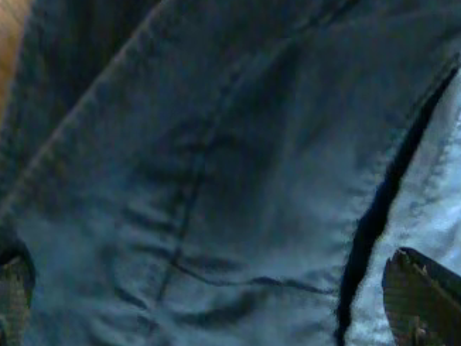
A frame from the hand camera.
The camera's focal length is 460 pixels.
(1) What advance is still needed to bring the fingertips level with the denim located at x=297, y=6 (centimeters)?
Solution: 4.1
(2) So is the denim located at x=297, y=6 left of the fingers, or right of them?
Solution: right
